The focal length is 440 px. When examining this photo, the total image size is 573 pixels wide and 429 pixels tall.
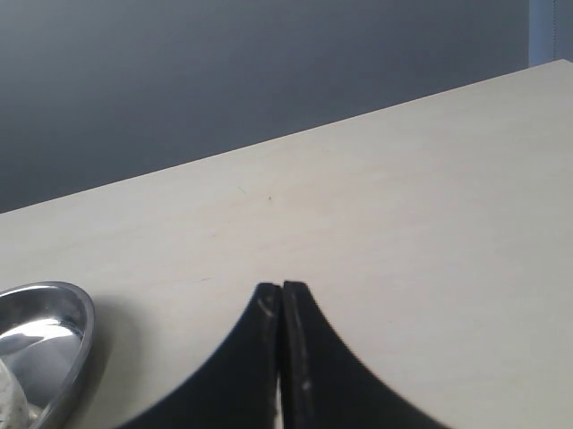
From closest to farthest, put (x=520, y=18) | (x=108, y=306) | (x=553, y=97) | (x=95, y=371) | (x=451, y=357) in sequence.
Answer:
(x=451, y=357) → (x=95, y=371) → (x=108, y=306) → (x=553, y=97) → (x=520, y=18)

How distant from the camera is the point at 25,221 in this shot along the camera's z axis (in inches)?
25.72

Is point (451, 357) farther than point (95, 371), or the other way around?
point (95, 371)

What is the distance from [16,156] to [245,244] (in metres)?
0.727

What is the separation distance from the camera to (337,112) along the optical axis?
91.5 cm

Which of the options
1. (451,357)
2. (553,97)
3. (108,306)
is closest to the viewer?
(451,357)

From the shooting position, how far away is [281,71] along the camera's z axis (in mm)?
854

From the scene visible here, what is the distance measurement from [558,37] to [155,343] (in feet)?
2.603

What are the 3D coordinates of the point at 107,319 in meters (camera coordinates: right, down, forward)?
(-0.162, 0.113, 0.407)

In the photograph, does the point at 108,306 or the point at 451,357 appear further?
the point at 108,306

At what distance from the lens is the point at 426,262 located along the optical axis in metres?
0.353

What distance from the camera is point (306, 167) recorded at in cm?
53.6

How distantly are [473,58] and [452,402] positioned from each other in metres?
0.745

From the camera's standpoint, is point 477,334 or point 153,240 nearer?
point 477,334

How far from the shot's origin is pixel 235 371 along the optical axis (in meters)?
0.075

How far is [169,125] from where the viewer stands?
0.916 meters

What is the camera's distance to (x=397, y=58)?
84.8 centimetres

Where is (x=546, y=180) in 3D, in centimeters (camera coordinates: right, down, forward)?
(23.2, -1.5, 39.6)

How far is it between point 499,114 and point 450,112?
0.058m

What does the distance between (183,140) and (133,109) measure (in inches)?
4.52

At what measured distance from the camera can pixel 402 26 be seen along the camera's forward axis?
816 millimetres

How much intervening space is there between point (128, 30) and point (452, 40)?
589 mm

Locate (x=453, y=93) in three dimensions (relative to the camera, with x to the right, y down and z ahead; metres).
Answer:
(0.226, -0.139, 0.598)
